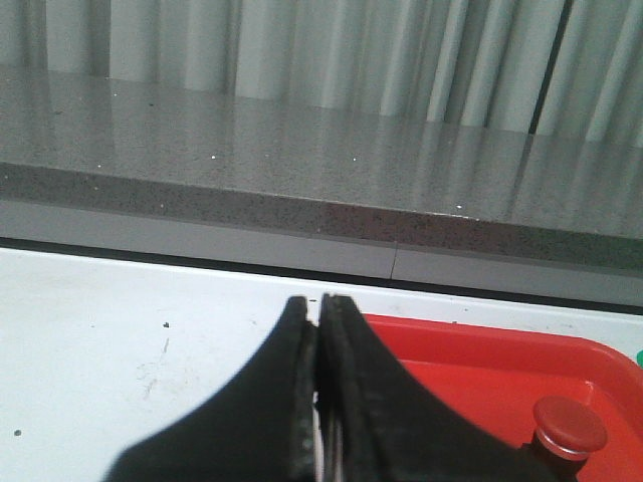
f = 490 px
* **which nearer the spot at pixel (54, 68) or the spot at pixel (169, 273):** spot at pixel (169, 273)
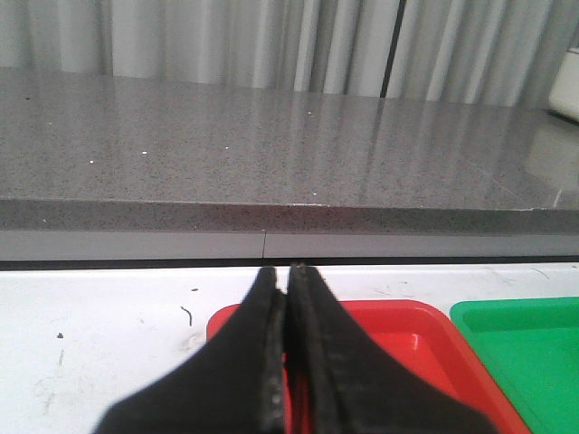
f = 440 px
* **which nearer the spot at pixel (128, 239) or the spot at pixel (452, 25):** spot at pixel (128, 239)
